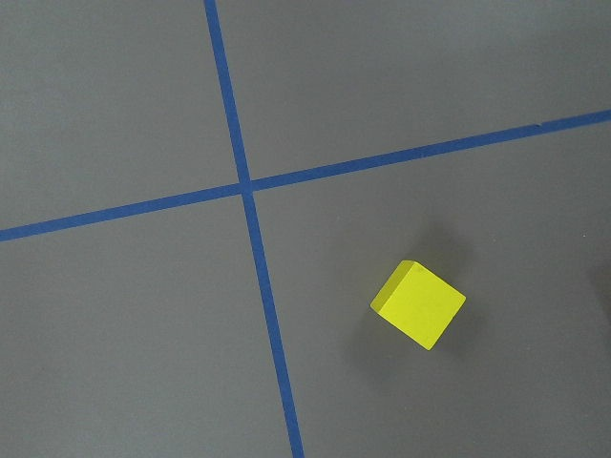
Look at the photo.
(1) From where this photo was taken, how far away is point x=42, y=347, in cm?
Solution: Roughly 39.3 cm
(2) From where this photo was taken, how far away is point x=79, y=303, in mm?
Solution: Roughly 394 mm
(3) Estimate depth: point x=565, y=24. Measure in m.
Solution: Roughly 0.398 m
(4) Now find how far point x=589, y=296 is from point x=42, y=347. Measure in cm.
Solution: Roughly 48.9 cm
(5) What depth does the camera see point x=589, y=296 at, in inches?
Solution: Roughly 15.5 in
